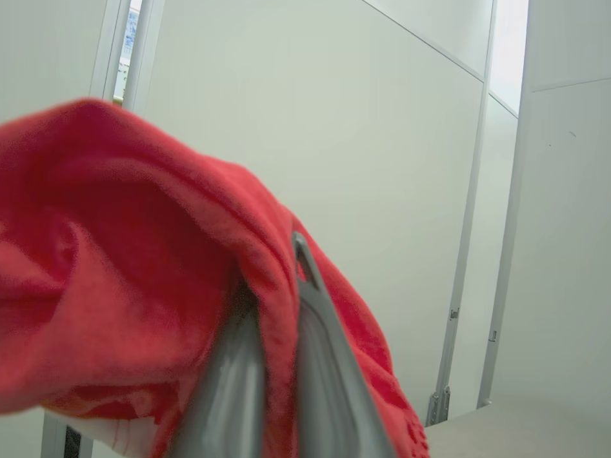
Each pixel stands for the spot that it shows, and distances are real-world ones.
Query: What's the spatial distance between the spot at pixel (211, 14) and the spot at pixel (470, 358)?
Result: About 1213 mm
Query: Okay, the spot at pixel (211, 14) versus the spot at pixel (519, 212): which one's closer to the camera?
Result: The spot at pixel (211, 14)
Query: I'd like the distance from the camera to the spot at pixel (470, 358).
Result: About 1085 mm
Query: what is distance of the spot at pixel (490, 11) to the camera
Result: About 1043 mm
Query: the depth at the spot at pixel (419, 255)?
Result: About 944 mm
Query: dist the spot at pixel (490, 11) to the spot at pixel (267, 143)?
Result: About 985 mm
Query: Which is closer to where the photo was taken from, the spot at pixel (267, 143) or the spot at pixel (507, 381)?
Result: The spot at pixel (267, 143)
